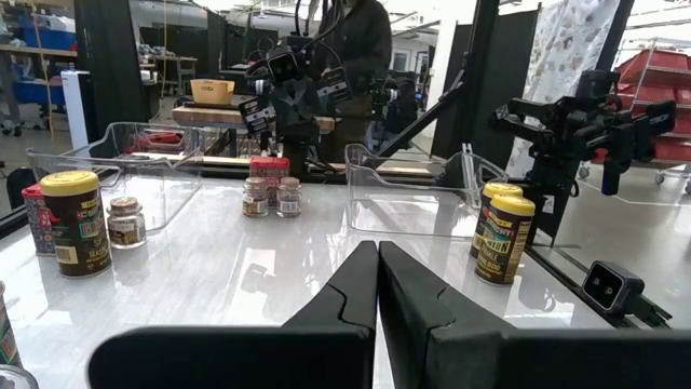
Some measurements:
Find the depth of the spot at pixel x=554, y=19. 91.0 inches.
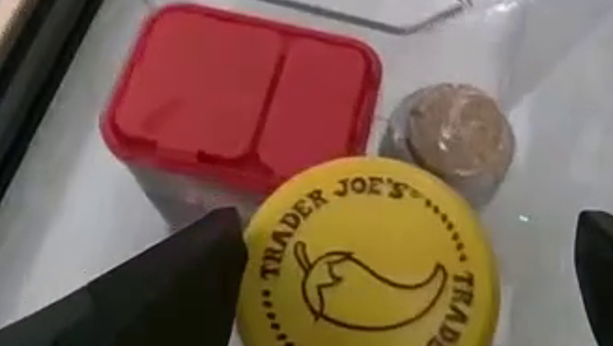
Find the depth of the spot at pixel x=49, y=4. 9.9 inches.
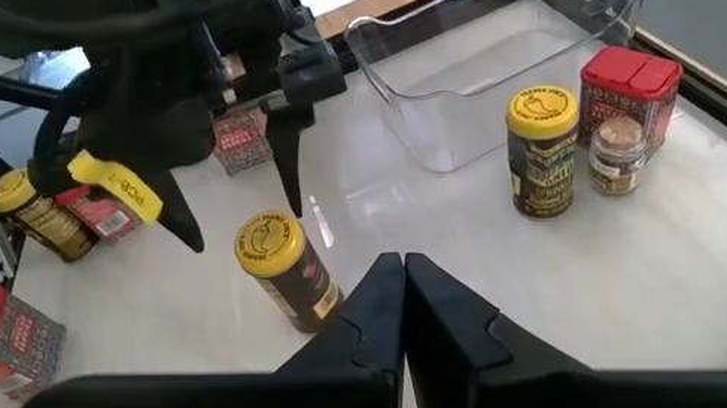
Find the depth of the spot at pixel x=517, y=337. 2.7 inches.
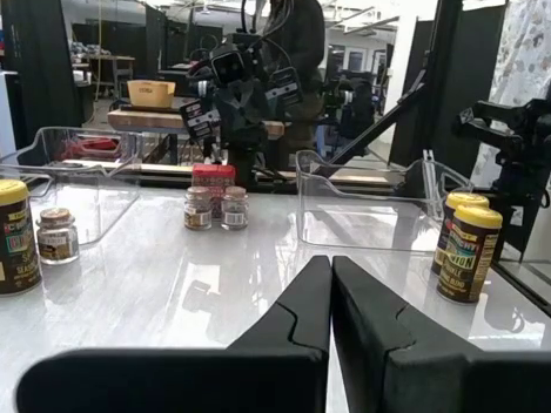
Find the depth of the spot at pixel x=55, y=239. 17.8 inches.
